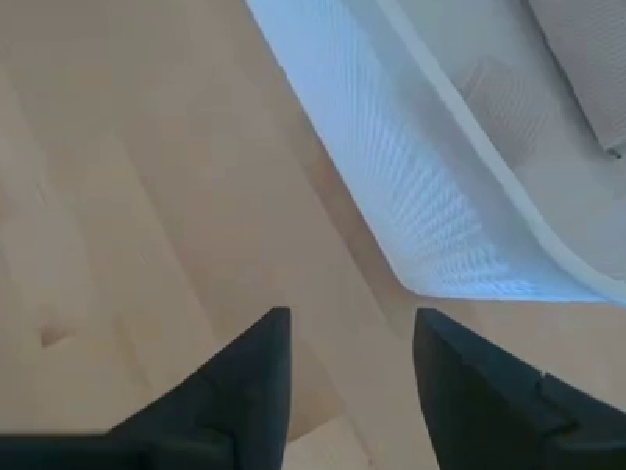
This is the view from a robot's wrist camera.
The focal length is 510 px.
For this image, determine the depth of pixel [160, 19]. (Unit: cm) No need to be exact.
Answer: ~34 cm.
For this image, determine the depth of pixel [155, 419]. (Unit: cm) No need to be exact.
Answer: ~6 cm.
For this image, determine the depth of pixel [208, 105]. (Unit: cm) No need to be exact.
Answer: ~32 cm.
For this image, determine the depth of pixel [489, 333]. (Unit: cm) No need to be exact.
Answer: ~29 cm.
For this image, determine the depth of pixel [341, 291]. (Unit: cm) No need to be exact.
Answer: ~30 cm.
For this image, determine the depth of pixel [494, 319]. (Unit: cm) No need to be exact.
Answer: ~29 cm.
